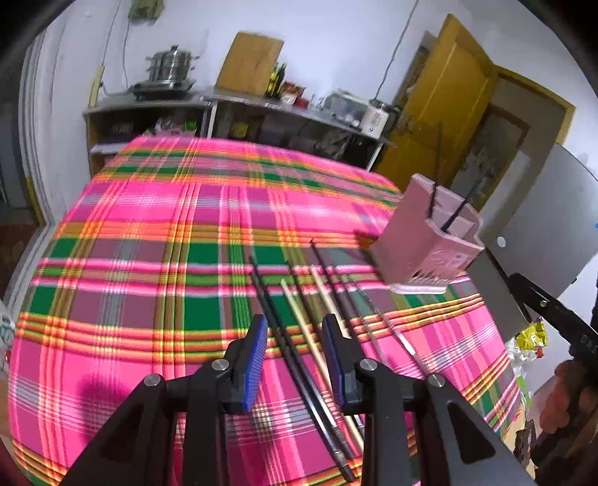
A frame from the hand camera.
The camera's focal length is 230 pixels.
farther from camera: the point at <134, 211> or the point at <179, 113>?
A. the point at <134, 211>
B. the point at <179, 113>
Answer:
B
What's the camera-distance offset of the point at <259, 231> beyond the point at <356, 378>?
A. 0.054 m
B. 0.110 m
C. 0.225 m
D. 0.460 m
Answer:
C
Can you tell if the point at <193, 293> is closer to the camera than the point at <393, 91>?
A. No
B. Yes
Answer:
B
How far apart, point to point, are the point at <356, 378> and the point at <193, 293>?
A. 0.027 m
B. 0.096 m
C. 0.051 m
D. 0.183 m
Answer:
D
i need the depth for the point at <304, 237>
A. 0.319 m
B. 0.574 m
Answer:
A
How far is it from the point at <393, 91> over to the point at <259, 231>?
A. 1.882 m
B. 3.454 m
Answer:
A
